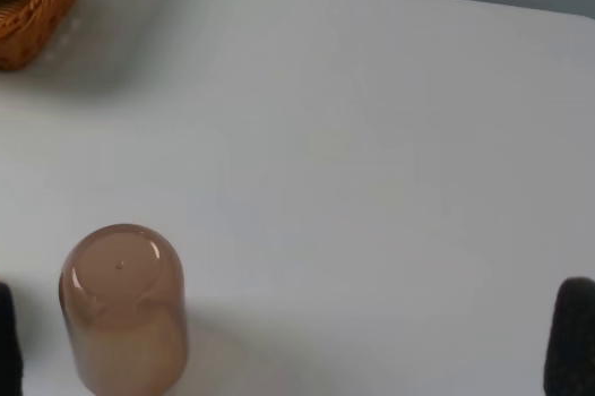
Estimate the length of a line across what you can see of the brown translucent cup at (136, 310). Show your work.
Actual size: about 5.9 cm
Opposite edges: (63, 315), (183, 307)
Size in the image = sqrt((183 - 63)^2 + (315 - 307)^2) = 120 px
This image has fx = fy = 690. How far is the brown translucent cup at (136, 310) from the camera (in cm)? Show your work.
Depth = focal length * actual size / size in the image = 690 * 5.9 / 120 = 33.9 cm
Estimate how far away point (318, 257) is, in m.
0.472
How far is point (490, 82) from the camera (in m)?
0.615
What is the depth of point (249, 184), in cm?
51.1
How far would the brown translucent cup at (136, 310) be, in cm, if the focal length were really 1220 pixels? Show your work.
Depth = focal length * actual size / size in the image = 1220 * 5.9 / 120 = 60.0 cm
